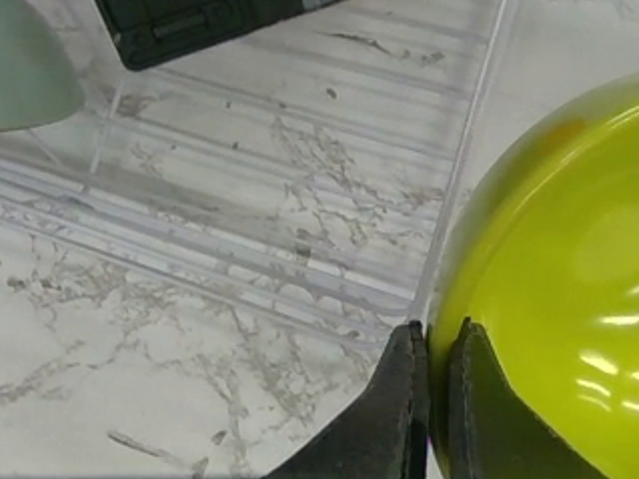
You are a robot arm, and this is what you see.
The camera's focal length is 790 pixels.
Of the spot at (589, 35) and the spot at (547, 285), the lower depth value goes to the spot at (547, 285).
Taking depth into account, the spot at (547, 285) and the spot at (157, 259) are 310 mm apart.
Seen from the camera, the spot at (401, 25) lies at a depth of 412 mm.
